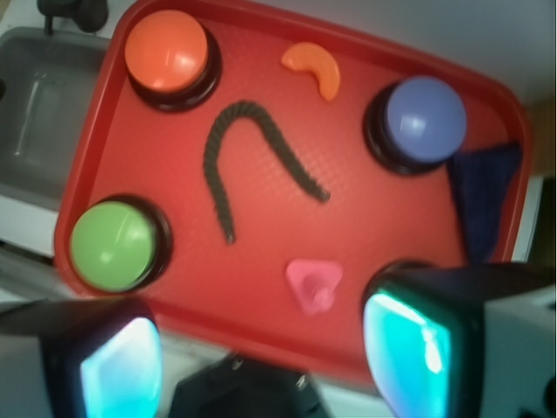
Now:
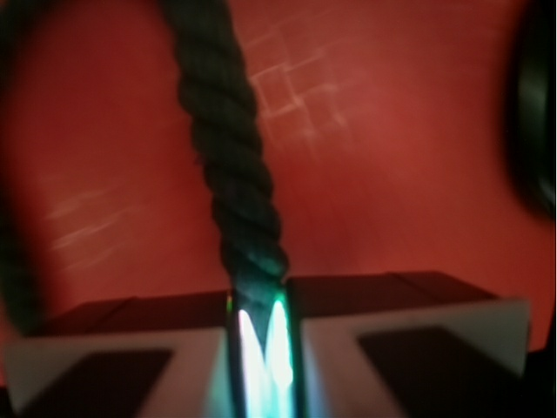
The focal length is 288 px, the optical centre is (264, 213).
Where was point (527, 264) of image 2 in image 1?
[420, 201]
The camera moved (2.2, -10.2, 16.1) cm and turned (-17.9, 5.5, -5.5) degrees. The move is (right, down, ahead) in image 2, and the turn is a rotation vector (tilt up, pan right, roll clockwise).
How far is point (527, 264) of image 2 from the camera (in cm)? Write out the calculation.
In image 1: (420, 201)
Lens distortion: too large to triangulate
Depth by eye ≈ 10.3 cm
